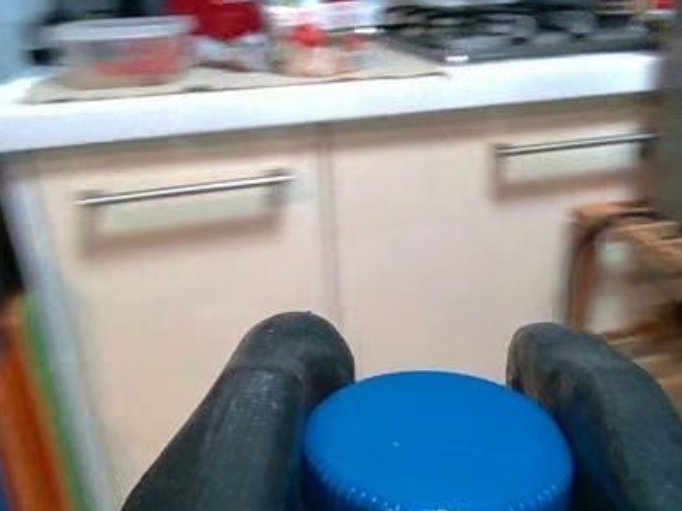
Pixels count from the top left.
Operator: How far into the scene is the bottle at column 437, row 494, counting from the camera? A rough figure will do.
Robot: 0.06 m
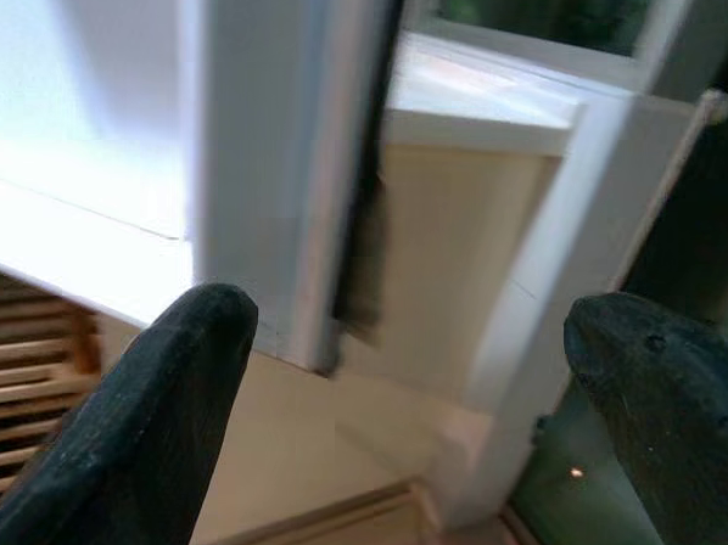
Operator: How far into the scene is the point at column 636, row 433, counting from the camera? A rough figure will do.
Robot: 0.08 m
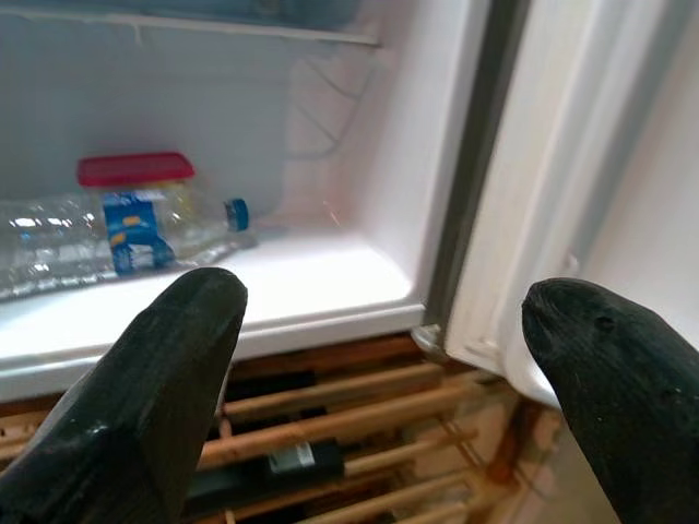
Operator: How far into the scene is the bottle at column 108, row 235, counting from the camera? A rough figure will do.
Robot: 0.31 m
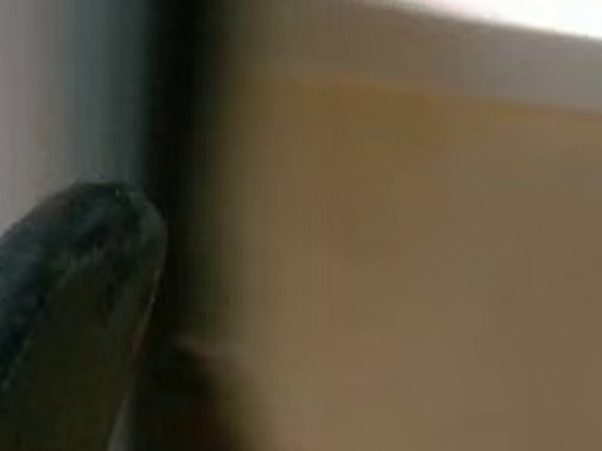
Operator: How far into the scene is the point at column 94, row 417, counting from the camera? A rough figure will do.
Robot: 0.08 m
